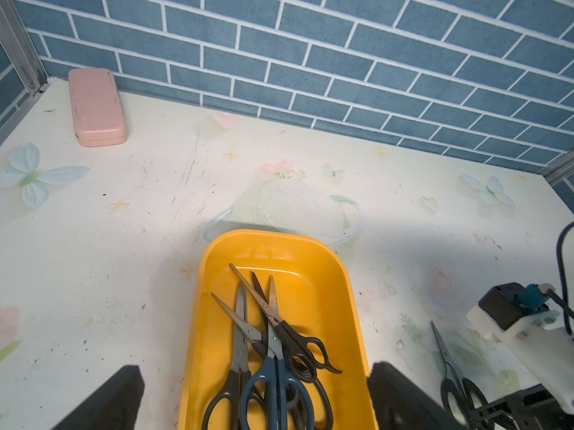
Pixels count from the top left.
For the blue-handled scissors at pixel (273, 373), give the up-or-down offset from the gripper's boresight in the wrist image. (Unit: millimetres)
134 mm down.
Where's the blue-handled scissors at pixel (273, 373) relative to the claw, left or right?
Right.
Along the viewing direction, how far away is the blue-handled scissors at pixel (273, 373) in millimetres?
Roughly 232 mm.
